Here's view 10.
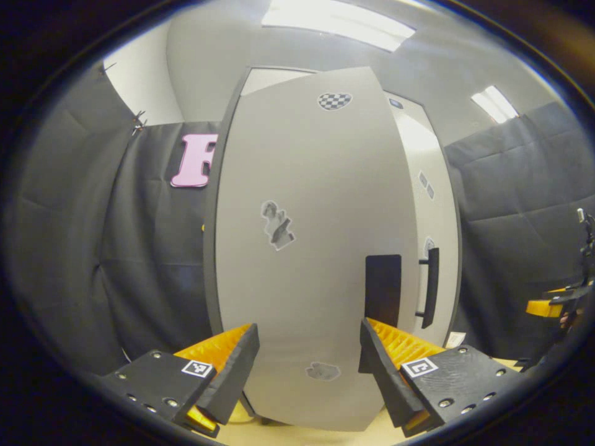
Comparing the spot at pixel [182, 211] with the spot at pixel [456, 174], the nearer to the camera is the spot at pixel [182, 211].
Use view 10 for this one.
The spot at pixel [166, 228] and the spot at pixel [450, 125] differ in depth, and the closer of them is the spot at pixel [166, 228].
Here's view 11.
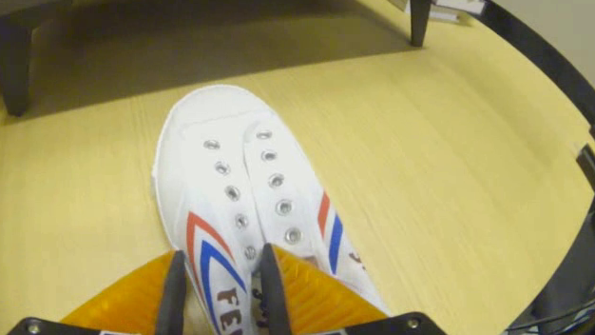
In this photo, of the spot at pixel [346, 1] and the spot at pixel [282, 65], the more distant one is the spot at pixel [346, 1].
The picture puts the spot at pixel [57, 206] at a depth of 153 millimetres.
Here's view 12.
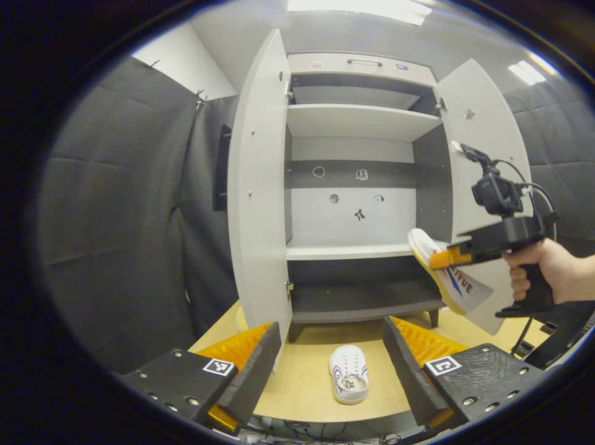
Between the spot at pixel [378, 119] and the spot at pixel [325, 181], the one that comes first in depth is the spot at pixel [378, 119].
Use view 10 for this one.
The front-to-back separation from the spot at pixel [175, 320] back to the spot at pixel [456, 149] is 285 millimetres.
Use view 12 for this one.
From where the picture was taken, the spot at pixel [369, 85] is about 500 millimetres away.
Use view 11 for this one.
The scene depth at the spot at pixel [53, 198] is 155 millimetres.
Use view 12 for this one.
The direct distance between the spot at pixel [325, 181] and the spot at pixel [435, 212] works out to 431 millimetres.
